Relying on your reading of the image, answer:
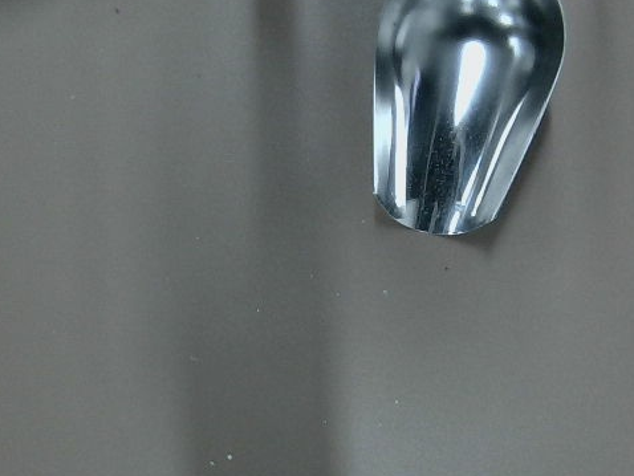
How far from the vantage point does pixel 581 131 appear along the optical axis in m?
0.347

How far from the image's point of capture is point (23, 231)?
382 mm

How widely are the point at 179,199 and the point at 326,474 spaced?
0.183 meters

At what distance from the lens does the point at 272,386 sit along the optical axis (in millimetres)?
357

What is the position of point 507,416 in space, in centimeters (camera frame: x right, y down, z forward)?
(10.8, 10.2, 34.0)

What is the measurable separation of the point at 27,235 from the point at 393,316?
225mm

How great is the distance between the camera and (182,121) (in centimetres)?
37.6

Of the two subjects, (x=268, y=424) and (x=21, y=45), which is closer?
(x=268, y=424)

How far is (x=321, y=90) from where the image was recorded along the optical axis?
367 millimetres

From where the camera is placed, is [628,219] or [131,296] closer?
[628,219]

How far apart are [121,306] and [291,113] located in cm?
15.3

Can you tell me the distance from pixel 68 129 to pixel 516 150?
0.865ft

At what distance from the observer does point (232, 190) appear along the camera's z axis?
36.9 cm

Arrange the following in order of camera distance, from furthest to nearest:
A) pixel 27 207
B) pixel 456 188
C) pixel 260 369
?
pixel 27 207, pixel 260 369, pixel 456 188

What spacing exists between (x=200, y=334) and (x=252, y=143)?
117 millimetres

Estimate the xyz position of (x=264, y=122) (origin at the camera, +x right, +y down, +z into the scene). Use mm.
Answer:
(-31, -68, 370)

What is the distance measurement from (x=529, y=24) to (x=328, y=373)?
0.220 meters

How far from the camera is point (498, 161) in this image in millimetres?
329

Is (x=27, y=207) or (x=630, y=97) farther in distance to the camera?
(x=27, y=207)

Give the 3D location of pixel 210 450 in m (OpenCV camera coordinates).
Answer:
(-0.063, 0.125, 0.358)

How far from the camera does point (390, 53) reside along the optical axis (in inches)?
13.18

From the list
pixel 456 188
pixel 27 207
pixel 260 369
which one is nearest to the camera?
pixel 456 188

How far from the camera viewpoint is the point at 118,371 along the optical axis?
1.208 ft
